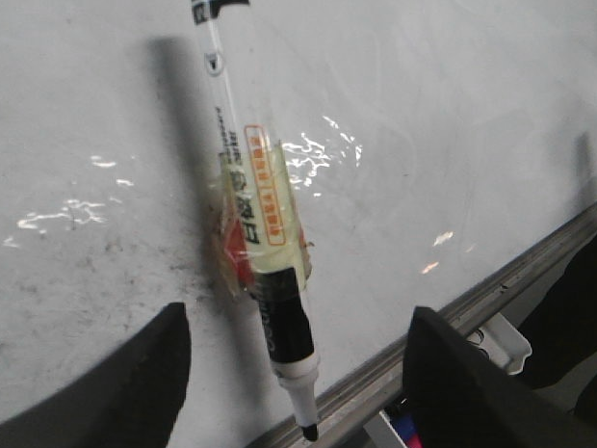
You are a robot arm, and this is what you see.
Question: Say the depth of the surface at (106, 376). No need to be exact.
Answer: Roughly 8 cm

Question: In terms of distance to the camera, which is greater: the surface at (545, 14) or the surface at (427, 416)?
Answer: The surface at (545, 14)

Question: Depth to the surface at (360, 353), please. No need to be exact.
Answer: Roughly 20 cm

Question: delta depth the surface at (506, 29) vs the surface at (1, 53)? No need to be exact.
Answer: Roughly 18 cm

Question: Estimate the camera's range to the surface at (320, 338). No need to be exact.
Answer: Roughly 18 cm

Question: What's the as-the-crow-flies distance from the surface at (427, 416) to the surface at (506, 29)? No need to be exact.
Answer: Roughly 27 cm

